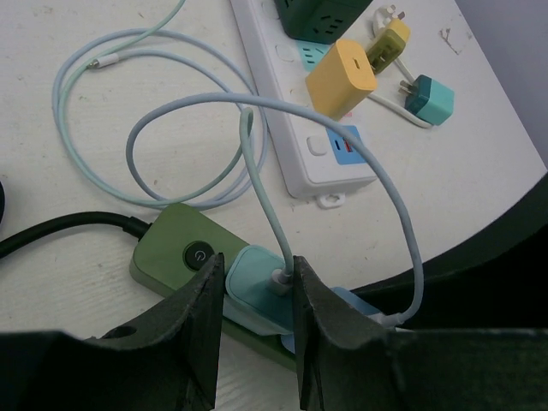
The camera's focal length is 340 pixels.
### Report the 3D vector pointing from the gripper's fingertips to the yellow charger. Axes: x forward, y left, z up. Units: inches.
(3.2, -2.0, 4.5)

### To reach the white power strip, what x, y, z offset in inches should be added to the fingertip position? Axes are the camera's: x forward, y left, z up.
(3.7, -0.8, 3.3)

